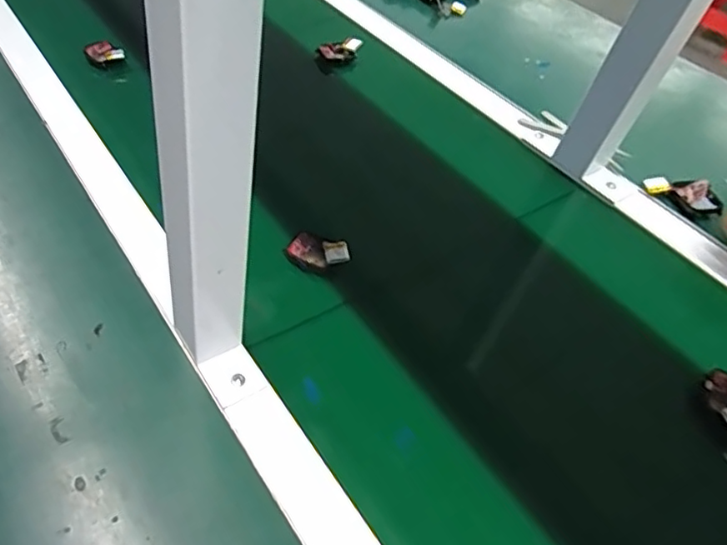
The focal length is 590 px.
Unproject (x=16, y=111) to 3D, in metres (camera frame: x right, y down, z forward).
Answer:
(-0.362, -0.169, 0.556)

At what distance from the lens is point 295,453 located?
0.404 metres

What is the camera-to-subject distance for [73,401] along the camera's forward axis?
38.7cm

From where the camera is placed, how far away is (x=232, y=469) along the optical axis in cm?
38.0

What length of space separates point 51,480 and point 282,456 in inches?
5.98

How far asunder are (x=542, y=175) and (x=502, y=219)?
0.359ft

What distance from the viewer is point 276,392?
1.393ft

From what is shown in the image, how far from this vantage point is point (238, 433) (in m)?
0.402

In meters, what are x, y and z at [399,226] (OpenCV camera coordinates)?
(0.042, -0.062, 0.805)

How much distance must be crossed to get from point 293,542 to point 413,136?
1.758 feet

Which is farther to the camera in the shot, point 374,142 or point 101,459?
point 374,142

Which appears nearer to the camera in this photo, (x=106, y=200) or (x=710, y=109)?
(x=710, y=109)

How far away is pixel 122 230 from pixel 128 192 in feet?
0.334

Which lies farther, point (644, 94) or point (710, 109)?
point (710, 109)

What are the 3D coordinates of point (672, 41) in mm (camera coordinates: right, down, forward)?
(251, -195, 549)

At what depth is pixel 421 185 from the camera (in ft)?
2.586

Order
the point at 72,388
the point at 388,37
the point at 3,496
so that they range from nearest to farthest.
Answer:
1. the point at 3,496
2. the point at 72,388
3. the point at 388,37

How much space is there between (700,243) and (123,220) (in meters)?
1.182

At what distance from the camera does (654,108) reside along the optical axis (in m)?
0.816

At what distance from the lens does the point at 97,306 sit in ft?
1.441

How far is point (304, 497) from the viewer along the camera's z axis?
15.18 inches

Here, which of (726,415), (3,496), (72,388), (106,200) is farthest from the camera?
(106,200)

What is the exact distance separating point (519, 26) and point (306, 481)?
0.712m
